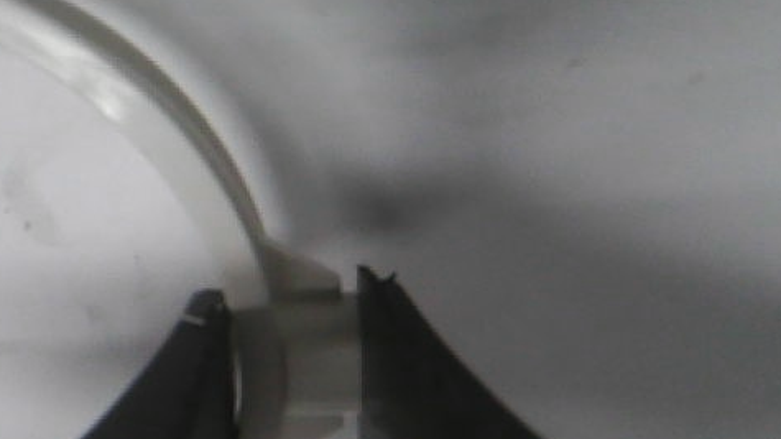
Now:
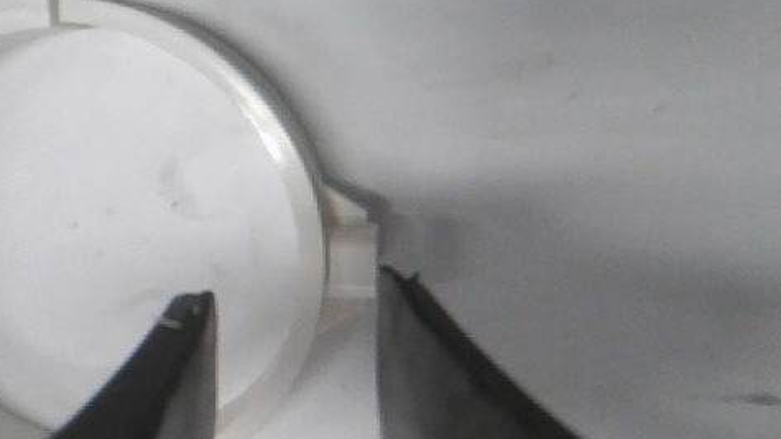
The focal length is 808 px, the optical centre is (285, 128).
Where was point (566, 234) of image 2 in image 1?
[568, 253]
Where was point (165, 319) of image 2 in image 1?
on the gripper
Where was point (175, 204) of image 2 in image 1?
[27, 227]
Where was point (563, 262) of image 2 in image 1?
[563, 290]
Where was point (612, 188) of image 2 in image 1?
[632, 190]
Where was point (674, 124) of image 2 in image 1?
[723, 99]
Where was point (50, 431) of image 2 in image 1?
out of view
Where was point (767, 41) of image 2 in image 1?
out of view
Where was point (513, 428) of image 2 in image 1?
on the gripper
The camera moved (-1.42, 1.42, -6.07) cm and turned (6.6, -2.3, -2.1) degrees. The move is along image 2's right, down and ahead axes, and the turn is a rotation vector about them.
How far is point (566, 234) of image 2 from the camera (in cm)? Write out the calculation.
In image 1: (568, 253)
Lens distortion: small
Without the rotation = (568, 253) rotated by (-6.6, 2.3, 2.1) degrees = (606, 365)
Shift in y = 365 − 234 = 131 px
Pixels from centre = 365 − 128 = 237 px
Depth = (focal length × move down − pixels from centre × move ahead) ÷ shift = (808 × 1.42 − 237 × (-6.07)) ÷ 131 = (1147.36 − (-1438.59)) ÷ 131 = 2585.95 ÷ 131 = 19.7 cm
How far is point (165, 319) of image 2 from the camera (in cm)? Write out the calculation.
In image 1: it moves with the camera, so can't triangulate
Depth by eye ≈ 10.3 cm
